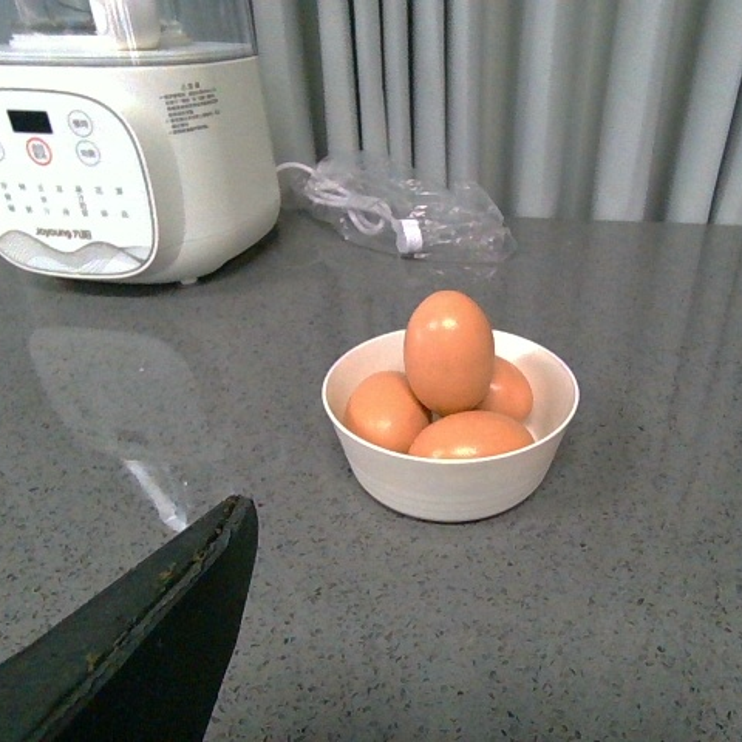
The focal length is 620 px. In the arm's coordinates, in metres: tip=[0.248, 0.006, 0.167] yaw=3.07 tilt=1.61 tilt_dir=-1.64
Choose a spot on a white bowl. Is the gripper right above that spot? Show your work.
White bowl: at (449, 483)
Spot straight below the gripper: below the picture
Error right in the picture ≈ -0.010 m
Error up in the picture ≈ 0.122 m
Picture right, in the arm's axes = (cos(yaw), sin(yaw)) = (cos(3.07), sin(3.07)) = (-0.997, 0.072)
Picture up, in the arm's axes = (-sin(yaw), cos(yaw)) = (-0.072, -0.997)
Move = error right · picture right + error up · picture up = -0.010 · (-0.997, 0.072) + 0.122 · (-0.072, -0.997) = (0.001, -0.122) m
Target = tip + move = (0.248, 0.006) + (0.001, -0.122) = (0.249, -0.116) m
Distance to move = √(0.001² + (-0.122)²) = 0.122 m
Lined up (within 0.02 m)? 0.122 ≥ 0.02, so no
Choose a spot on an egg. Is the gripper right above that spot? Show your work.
Egg: at (449, 350)
Spot straight below the gripper: below the picture
Error right in the picture ≈ -0.009 m
Error up in the picture ≈ 0.165 m
Picture right, in the arm's axes = (cos(yaw), sin(yaw)) = (cos(3.07), sin(3.07)) = (-0.997, 0.072)
Picture up, in the arm's axes = (-sin(yaw), cos(yaw)) = (-0.072, -0.997)
Move = error right · picture right + error up · picture up = -0.009 · (-0.997, 0.072) + 0.165 · (-0.072, -0.997) = (-0.003, -0.165) m
Target = tip + move = (0.248, 0.006) + (-0.003, -0.165) = (0.245, -0.159) m
Distance to move = √((-0.003)² + (-0.165)²) = 0.165 m
Lined up (within 0.02 m)? 0.165 ≥ 0.02, so no
